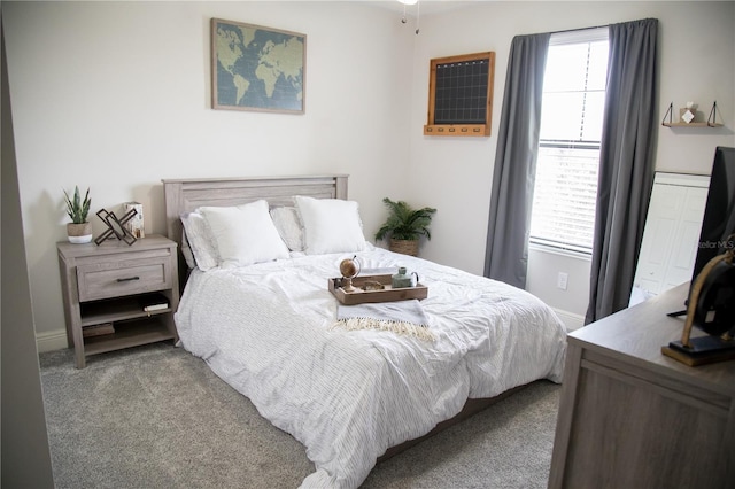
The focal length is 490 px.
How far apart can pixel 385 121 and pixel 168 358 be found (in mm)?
2835

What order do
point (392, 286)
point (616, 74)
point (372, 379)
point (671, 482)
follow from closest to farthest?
1. point (671, 482)
2. point (372, 379)
3. point (392, 286)
4. point (616, 74)

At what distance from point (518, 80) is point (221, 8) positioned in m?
2.31

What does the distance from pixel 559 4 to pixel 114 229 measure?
356 centimetres

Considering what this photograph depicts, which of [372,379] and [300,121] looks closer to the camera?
[372,379]

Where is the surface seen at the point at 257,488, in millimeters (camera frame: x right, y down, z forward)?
(-451, 1003, 2023)

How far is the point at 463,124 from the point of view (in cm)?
439

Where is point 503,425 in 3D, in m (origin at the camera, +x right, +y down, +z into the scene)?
(0.70, 0.93, 2.54)

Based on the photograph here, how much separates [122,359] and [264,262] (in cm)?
107

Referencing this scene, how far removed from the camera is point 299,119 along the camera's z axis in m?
4.10

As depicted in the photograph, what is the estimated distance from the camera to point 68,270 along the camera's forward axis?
284 cm

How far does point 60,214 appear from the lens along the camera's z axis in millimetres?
3115

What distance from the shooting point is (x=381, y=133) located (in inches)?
184

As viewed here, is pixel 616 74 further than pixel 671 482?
Yes

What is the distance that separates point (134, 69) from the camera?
3.25 meters

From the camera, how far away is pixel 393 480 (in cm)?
209

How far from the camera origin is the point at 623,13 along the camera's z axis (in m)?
3.36

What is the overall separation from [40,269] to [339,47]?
111 inches

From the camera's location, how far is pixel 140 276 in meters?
3.09

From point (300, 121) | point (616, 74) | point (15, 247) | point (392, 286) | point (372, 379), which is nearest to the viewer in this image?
point (15, 247)

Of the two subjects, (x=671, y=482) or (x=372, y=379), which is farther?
(x=372, y=379)

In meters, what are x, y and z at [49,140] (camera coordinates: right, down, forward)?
(-1.95, -0.64, 3.02)

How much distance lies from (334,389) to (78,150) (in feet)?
7.63
